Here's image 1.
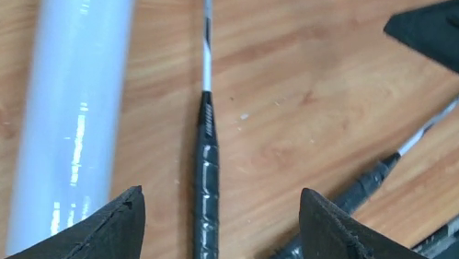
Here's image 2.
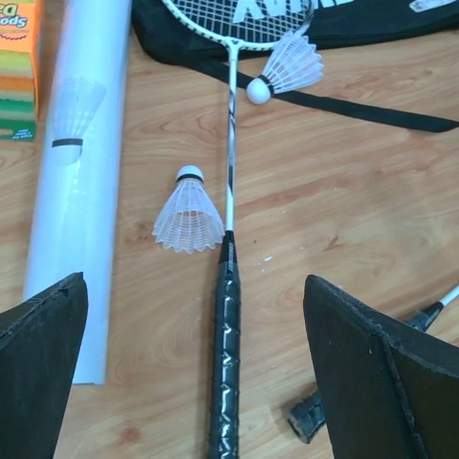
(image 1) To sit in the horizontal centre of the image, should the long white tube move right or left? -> right
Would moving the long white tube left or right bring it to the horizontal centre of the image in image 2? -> right
